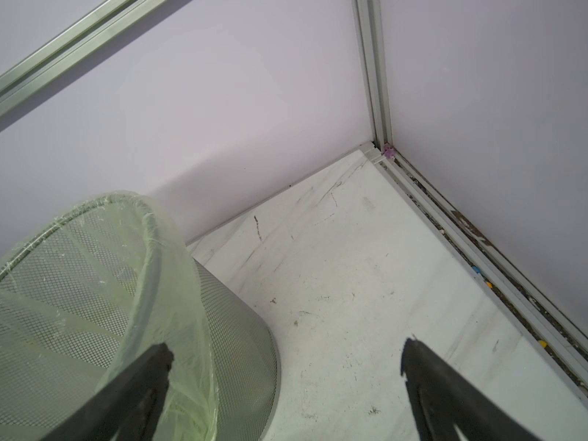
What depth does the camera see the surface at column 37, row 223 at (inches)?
18.4 inches.
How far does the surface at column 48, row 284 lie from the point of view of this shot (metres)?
0.283 metres.
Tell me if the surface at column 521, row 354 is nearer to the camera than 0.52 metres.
Yep.
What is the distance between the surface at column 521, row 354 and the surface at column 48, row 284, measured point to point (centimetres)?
55.7 centimetres.
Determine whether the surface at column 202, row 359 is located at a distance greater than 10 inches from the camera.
Nope.
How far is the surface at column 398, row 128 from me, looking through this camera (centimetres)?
52.3 centimetres.
